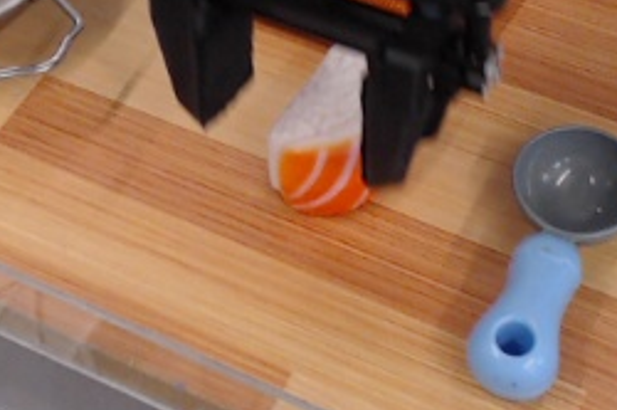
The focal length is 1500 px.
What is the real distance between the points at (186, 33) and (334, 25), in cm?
4.1
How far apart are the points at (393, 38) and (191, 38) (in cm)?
5.6
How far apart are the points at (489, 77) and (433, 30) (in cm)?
2.0
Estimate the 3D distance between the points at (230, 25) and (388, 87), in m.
0.06
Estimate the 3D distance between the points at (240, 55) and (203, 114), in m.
0.02
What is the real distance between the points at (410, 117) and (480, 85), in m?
0.02
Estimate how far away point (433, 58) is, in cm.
35.2
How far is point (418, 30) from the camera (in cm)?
35.6
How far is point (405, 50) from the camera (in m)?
0.35
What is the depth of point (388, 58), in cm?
35.5
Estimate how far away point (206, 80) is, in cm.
40.2
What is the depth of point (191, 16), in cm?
38.4
